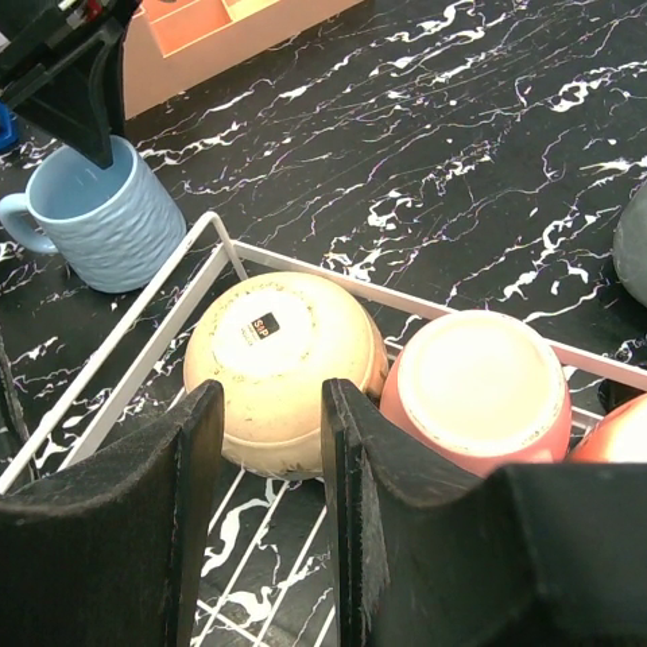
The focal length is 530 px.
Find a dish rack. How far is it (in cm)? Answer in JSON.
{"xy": [229, 250], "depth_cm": 29.9}
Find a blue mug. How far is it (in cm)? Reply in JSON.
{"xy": [113, 221], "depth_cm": 37.9}
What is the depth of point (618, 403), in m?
0.257
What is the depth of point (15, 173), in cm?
55.3
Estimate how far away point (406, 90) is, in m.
0.495
